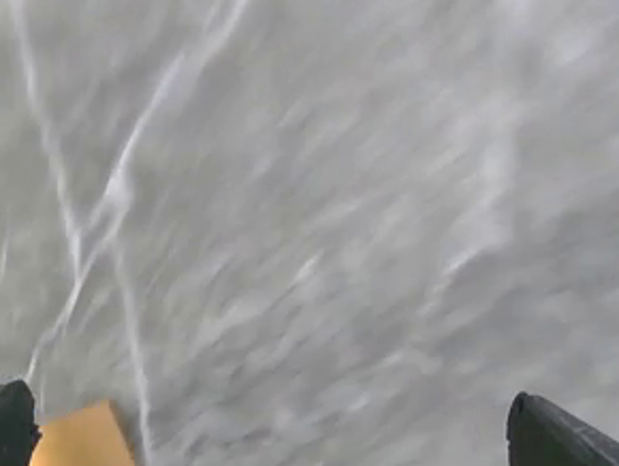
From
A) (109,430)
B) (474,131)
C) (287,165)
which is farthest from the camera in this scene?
(474,131)

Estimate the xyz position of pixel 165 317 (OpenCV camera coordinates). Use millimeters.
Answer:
(-70, 41, 407)

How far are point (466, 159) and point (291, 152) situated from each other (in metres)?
0.11

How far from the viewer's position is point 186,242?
0.42 m

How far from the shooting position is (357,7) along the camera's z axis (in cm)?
49.4

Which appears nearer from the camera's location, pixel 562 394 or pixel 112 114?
pixel 112 114

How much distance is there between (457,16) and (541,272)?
0.533 ft

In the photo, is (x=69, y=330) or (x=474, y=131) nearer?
(x=69, y=330)

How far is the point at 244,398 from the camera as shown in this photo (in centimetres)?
41.0

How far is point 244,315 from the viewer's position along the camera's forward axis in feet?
1.38

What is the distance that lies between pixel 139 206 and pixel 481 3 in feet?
0.83

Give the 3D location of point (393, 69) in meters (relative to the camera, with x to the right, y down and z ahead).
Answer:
(0.048, -0.093, 0.491)

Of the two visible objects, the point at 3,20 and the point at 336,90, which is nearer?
the point at 3,20

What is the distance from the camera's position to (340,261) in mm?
448

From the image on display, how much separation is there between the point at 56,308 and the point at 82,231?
1.56 inches

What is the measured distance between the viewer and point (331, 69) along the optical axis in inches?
18.77

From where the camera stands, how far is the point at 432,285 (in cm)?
46.4

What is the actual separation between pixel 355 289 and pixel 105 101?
0.526ft

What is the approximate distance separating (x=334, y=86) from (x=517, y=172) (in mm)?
123

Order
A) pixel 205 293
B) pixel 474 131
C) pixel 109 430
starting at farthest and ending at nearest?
pixel 474 131, pixel 205 293, pixel 109 430

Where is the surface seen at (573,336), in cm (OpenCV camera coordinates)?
(15.5, 6.1, 48.9)

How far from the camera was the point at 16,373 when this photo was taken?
37.6 centimetres

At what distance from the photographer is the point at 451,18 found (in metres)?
0.52
